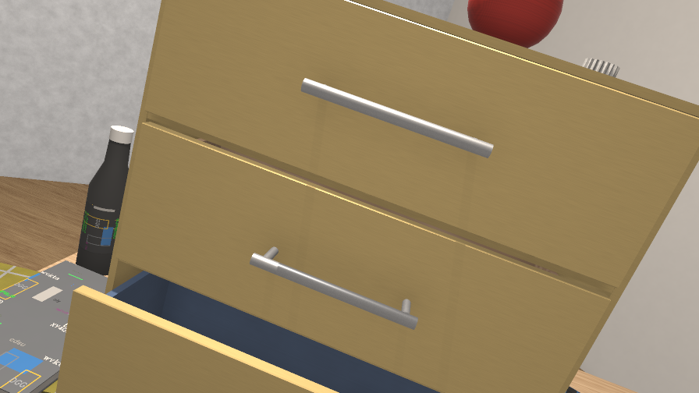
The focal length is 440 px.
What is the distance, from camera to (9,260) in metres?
1.99

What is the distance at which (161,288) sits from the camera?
557mm

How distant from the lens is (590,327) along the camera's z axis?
1.240ft

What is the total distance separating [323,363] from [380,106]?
1.197 feet

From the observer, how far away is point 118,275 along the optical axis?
1.558 feet

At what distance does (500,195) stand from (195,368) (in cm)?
30.8

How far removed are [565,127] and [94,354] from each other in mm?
461

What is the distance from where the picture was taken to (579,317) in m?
0.38

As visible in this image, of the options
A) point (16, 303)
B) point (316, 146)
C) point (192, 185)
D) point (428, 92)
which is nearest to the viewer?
point (428, 92)

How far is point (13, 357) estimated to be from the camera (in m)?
0.48

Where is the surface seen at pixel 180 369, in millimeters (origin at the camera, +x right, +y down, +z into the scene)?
(-153, 157, 399)

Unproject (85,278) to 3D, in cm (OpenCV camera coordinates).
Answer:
(-38.5, 12.0, 64.3)

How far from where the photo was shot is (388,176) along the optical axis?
1.244 ft

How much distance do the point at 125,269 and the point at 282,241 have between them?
0.20 m

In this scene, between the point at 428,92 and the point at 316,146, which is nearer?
the point at 428,92

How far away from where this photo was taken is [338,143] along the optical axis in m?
0.38

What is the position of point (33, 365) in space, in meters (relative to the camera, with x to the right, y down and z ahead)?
(-0.344, 0.184, 0.480)

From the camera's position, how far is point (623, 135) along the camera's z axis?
0.34m

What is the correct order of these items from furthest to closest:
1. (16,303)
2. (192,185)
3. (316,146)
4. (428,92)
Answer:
1. (16,303)
2. (192,185)
3. (316,146)
4. (428,92)

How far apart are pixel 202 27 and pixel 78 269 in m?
0.47

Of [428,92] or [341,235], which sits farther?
[341,235]

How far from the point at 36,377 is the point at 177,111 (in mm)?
328
